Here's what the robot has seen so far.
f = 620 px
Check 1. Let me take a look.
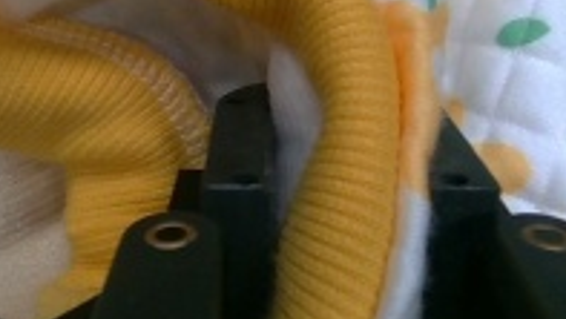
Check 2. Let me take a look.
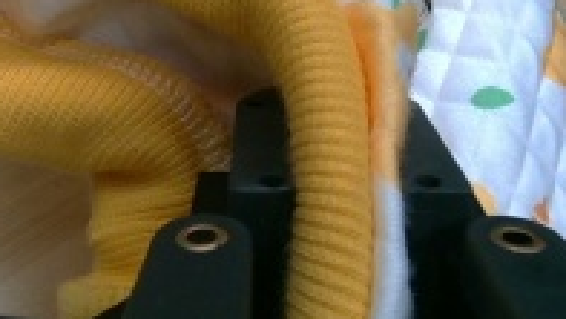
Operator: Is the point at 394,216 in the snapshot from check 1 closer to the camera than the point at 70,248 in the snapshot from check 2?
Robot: yes
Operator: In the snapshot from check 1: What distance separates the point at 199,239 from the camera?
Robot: 2.8 inches
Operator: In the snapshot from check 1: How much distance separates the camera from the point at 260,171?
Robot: 3.1 inches
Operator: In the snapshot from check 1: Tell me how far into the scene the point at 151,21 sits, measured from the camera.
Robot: 3.7 inches
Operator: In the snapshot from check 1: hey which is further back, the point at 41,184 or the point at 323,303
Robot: the point at 41,184
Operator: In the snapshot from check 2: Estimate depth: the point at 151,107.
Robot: 4.3 inches
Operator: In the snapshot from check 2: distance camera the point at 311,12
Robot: 3.2 inches
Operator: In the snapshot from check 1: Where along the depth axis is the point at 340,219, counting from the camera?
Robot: 3.0 inches
